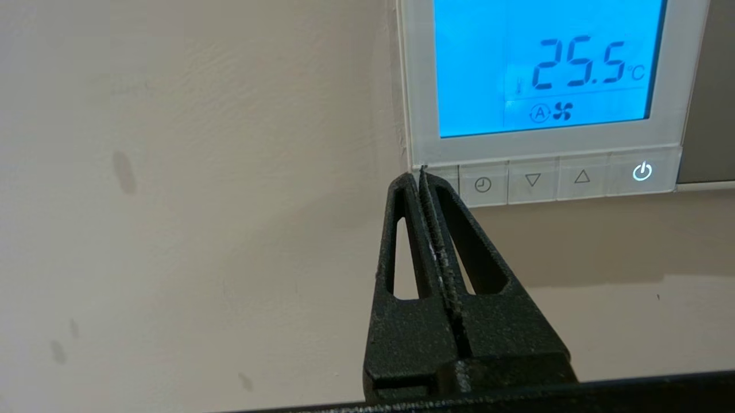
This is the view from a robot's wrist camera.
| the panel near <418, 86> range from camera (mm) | 110 |
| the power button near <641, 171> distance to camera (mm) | 113 |
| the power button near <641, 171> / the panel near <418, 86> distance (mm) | 74 |
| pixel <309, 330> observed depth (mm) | 158 |
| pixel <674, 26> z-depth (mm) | 100 |
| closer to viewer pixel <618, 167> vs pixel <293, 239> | pixel <618, 167> |
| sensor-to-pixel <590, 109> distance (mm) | 109 |
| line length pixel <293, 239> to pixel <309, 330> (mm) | 42 |
